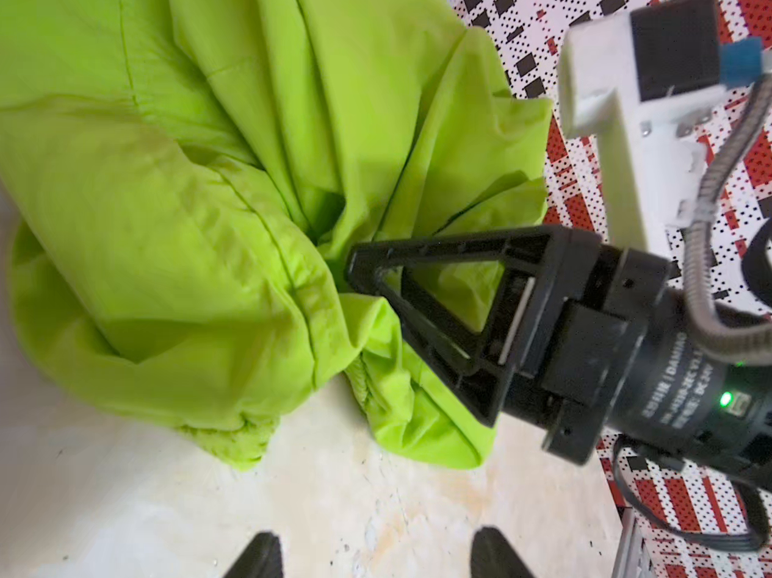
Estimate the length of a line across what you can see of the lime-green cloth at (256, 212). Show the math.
True size: about 19.2 cm
Edge pixels: (21, 212), (542, 212)
Size in pixels = 542 - 21 = 521 px
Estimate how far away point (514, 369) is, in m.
0.128
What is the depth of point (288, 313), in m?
0.119
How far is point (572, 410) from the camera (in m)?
0.125
